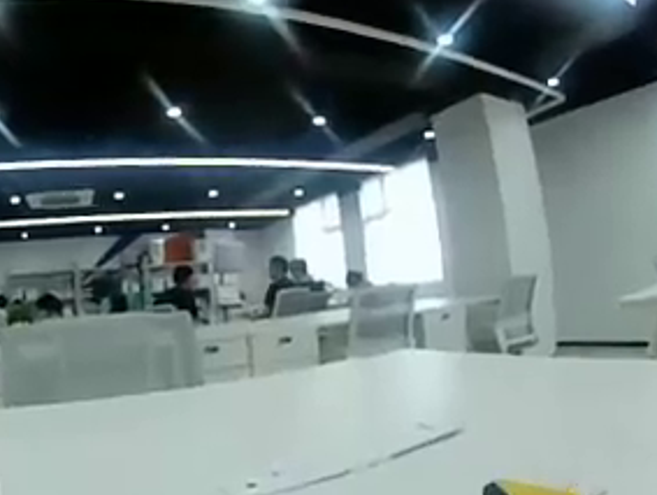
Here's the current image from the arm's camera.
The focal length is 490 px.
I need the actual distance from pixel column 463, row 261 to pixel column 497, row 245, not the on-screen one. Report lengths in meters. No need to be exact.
0.4 meters
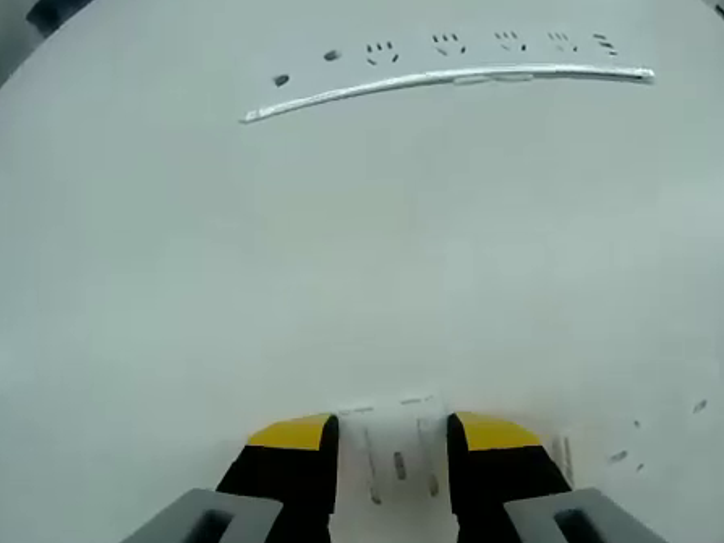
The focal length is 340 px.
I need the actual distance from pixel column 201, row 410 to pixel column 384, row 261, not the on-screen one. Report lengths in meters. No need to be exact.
0.1 meters
